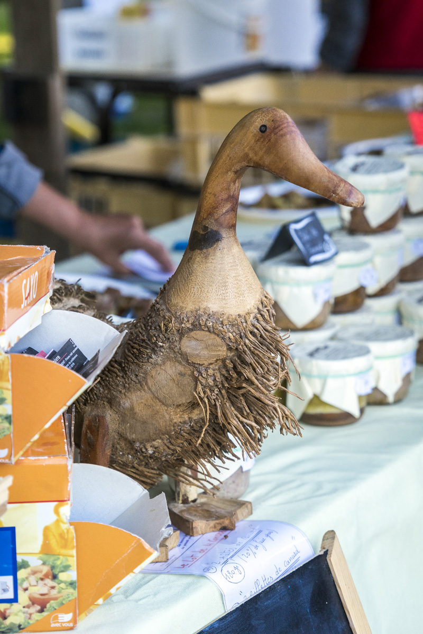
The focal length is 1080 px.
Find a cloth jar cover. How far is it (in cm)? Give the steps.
Location: (330, 375)
Opposite edges: (290, 385), (372, 366)
Size in pixels = sqrt((372 - 290)^2 + (385 - 366)^2) = 84 px
Physical size ≈ 8.7 cm
Distance from the camera = focal length * physical size / size in pixels = 1080 * 8.7 / 84 = 111.9 cm
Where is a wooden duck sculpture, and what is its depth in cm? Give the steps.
Location: (205, 331)
Opposite edges: (144, 483), (291, 120)
Size in pixels = sqrt((291 - 144)^2 + (483 - 120)^2) = 392 px
Physical size ≈ 31.3 cm
Distance from the camera = focal length * physical size / size in pixels = 1080 * 31.3 / 392 = 86.2 cm
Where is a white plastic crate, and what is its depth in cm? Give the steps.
Location: (112, 41)
Opposite edges: (59, 38), (169, 44)
Size in pixels = sqrt((169 - 59)^2 + (44 - 38)^2) = 110 px
Physical size ≈ 28.5 cm
Distance from the camera = focal length * physical size / size in pixels = 1080 * 28.5 / 110 = 279.8 cm
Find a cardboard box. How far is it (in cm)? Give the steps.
Location: (115, 529)
Opposite edges: (84, 617), (120, 473)
Size in pixels = sqrt((120 - 84)^2 + (617 - 473)^2) = 148 px
Physical size ≈ 11.5 cm
Distance from the camera = focal length * physical size / size in pixels = 1080 * 11.5 / 148 = 83.9 cm
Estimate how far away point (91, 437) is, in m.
0.90
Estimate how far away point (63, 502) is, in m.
0.80
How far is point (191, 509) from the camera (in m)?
0.95
